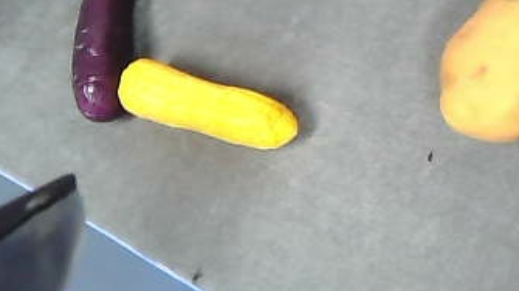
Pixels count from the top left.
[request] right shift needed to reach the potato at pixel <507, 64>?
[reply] yes
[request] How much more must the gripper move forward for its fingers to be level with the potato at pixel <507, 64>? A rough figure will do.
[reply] Around 22cm forward.
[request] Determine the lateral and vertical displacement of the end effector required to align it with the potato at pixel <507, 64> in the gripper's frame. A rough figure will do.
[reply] You'd move 9cm right and 6cm down.
